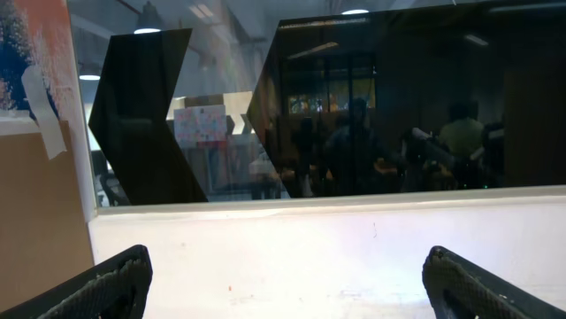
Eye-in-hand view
Prompt: What's the range from the camera to the point at 278,52? (Unit: mm)
Response: 675 mm, roughly.

Prompt: What distance separates the point at 23,294 from the point at 516,163? (Unit: mm)
Response: That's roughly 1072 mm.

Prompt: How far is the point at 114,173 away from the point at 278,52? (Unit: mm)
Response: Roughly 518 mm in a straight line.

